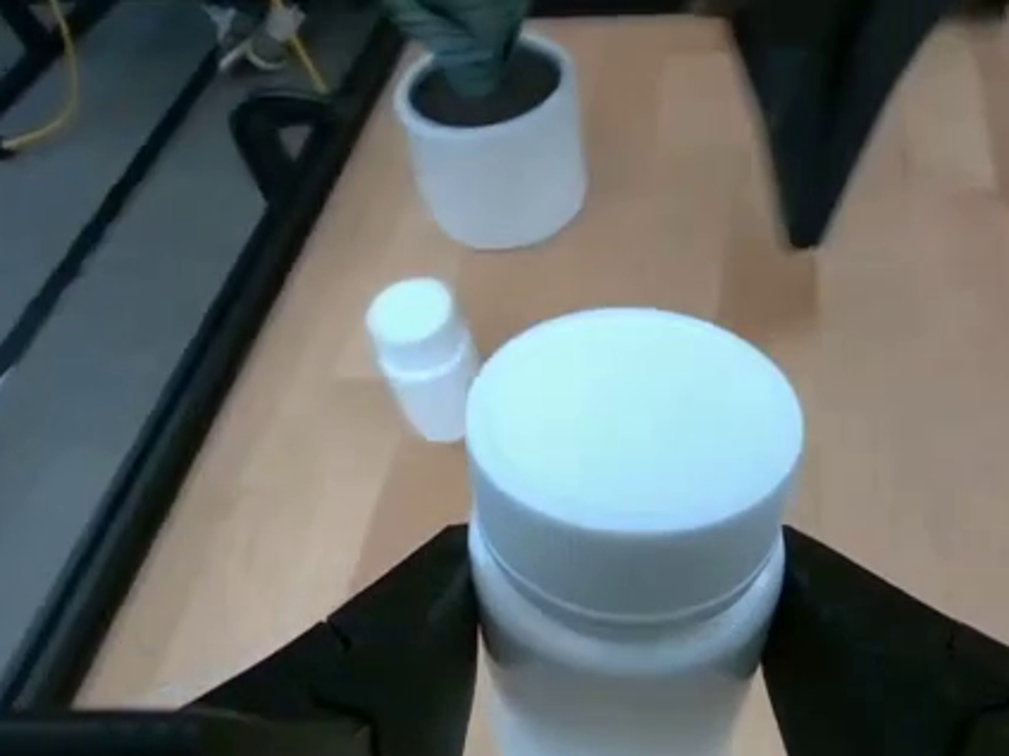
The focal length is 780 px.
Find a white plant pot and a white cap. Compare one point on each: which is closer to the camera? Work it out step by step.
White plant pot: pixel (502, 177), depth ≈ 38.3 cm
White cap: pixel (633, 411), depth ≈ 8.1 cm
Compare the depths: 8.1 < 38.3
Answer: white cap
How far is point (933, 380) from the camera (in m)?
0.338
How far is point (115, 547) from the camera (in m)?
0.329
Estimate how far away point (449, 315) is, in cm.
30.9
